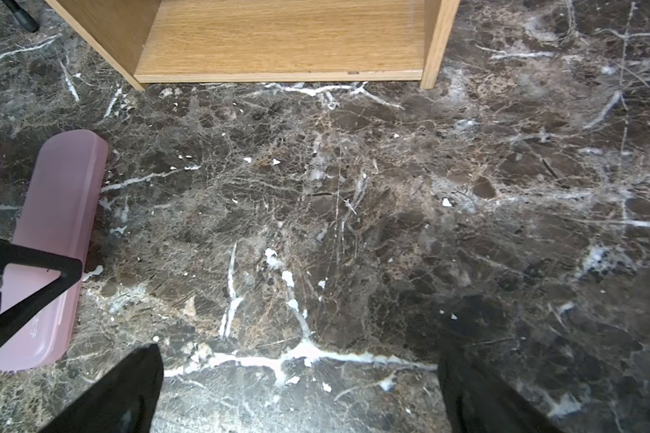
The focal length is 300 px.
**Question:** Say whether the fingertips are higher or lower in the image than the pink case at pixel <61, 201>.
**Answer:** lower

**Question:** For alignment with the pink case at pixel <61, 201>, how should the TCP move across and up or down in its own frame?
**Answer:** 239 mm left, 57 mm down

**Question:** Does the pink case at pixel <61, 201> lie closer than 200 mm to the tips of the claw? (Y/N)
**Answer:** N

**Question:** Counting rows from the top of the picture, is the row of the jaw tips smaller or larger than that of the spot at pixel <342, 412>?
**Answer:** smaller

